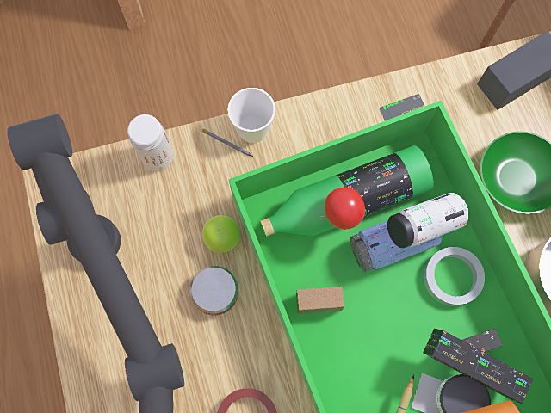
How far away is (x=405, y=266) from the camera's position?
4.050ft

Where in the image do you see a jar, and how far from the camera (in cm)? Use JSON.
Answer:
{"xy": [150, 142], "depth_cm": 115.8}

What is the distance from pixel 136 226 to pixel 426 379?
0.59 meters

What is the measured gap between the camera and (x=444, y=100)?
132.7 cm

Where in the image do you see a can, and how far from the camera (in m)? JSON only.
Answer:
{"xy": [213, 290], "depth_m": 1.192}

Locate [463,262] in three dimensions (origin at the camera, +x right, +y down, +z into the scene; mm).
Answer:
(342, 103, 1236)

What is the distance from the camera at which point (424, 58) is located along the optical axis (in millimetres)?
2318

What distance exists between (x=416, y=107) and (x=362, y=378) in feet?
1.72

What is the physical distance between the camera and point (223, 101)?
2.28 metres

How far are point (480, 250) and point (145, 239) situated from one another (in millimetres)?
617

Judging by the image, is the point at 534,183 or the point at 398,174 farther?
the point at 534,183

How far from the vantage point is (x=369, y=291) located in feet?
4.01

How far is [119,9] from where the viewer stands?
2375mm

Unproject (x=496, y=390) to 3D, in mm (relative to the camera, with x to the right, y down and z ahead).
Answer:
(354, 295, 1090)

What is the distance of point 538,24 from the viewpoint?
2.35 meters

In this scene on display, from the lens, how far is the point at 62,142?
1023 millimetres

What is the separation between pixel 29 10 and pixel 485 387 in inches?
78.48

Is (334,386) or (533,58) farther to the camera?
(533,58)

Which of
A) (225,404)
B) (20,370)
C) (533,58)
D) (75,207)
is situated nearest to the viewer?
(75,207)
